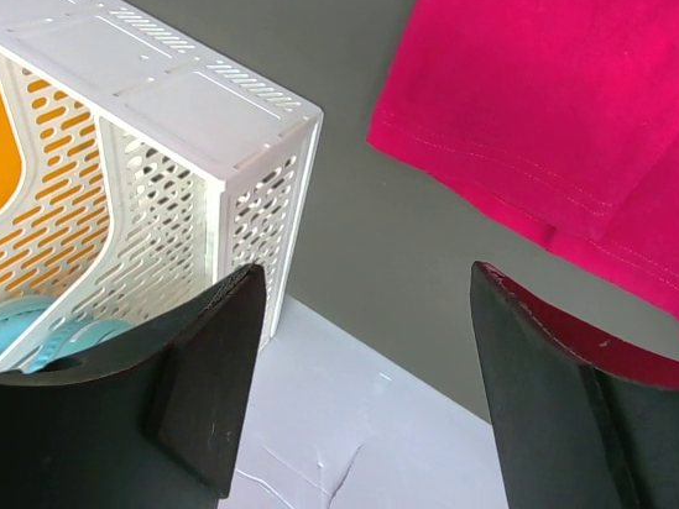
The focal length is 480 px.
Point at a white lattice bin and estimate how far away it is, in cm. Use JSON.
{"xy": [124, 182], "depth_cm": 28.8}
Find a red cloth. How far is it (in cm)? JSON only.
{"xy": [569, 85], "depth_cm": 20.3}
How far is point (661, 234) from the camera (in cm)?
21.9
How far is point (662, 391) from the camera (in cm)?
5.2
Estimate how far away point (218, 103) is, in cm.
26.7
